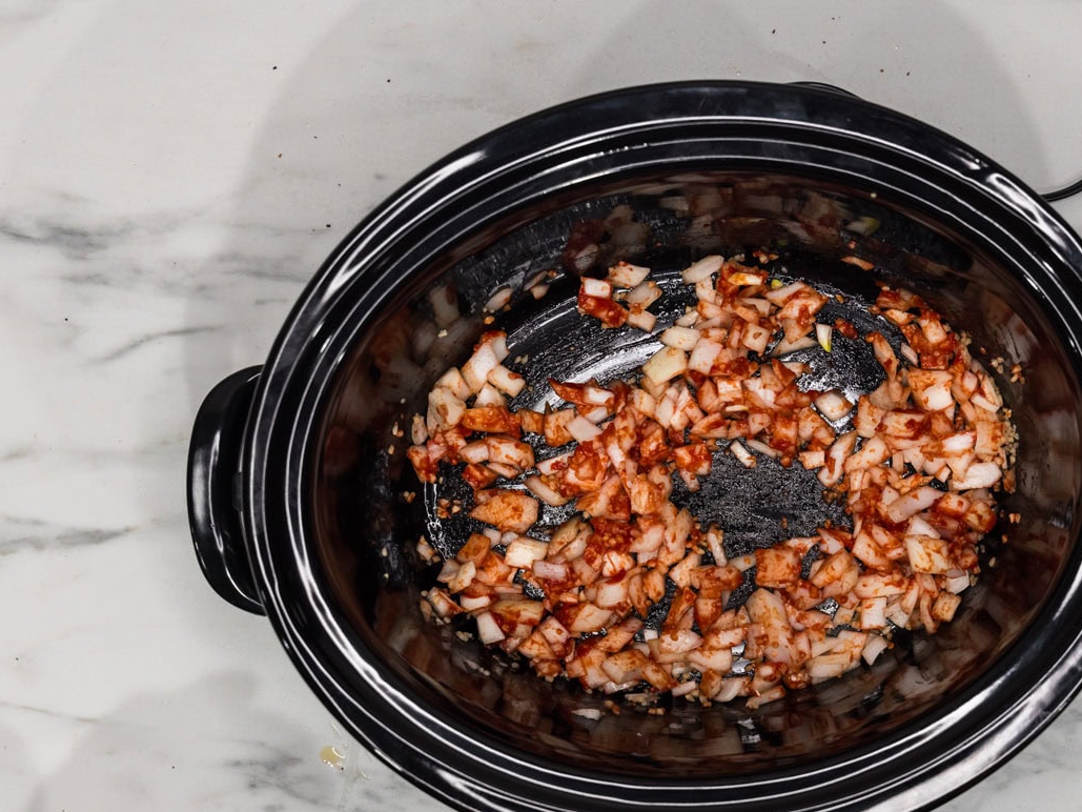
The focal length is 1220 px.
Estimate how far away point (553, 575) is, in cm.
54.3
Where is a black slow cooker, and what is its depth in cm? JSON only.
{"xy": [668, 208], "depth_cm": 49.9}
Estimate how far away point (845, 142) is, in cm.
44.8
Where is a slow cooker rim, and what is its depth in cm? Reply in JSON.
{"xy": [470, 158], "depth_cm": 44.4}
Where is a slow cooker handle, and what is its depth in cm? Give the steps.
Pixel: (223, 489)
Edges: (223, 380), (223, 599)
Size in pixels = 599 − 380 = 219 px
Real size ≈ 8.5 cm
Distance from the camera = focal length × real size / size in pixels = 1220 × 8.5 / 219 = 47.4 cm
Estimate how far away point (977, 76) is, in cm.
55.3
